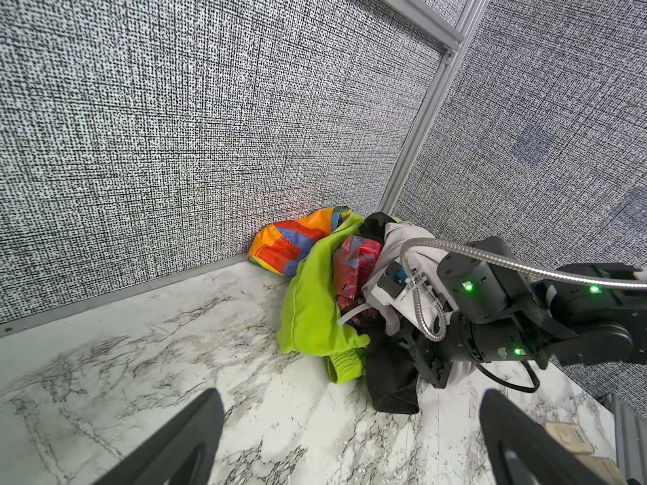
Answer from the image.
The point at (446, 104) is at a depth of 69cm.
The cloth at (392, 378) is at a depth of 38cm.
The corner post at (421, 125) is at a depth of 73cm.
